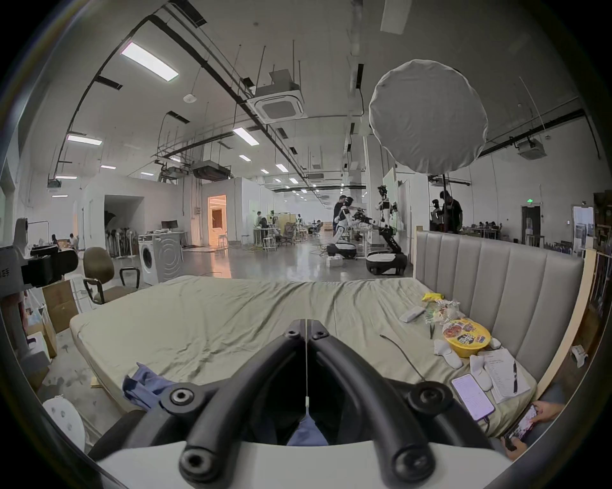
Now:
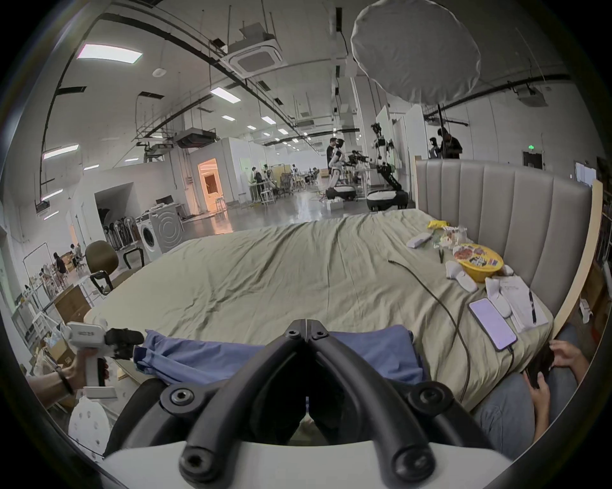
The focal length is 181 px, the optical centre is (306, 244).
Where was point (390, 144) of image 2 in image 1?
[394, 207]
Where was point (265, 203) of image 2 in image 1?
[266, 249]
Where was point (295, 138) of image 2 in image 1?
[303, 189]
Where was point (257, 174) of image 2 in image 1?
[263, 219]
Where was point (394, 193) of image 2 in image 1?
[393, 256]
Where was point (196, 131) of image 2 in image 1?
[212, 165]
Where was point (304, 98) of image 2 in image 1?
[318, 151]
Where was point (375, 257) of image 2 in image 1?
[367, 330]
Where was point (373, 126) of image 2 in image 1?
[379, 188]
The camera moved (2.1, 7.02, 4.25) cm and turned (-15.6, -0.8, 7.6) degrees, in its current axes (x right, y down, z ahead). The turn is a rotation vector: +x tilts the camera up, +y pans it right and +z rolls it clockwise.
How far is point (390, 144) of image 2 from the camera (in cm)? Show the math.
Match in image 1: (394, 207)
Lens distortion: too large to triangulate
Estimated depth ≈ 242.2 cm
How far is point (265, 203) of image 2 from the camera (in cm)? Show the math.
Match in image 1: (266, 249)
Lens distortion: small
Without the rotation = (266, 249) rotated by (15.6, 0.8, -7.6) degrees = (265, 204)
Shift in y = 204 - 203 = 1 px, too small to triangulate
Estimated depth ≈ 607.5 cm
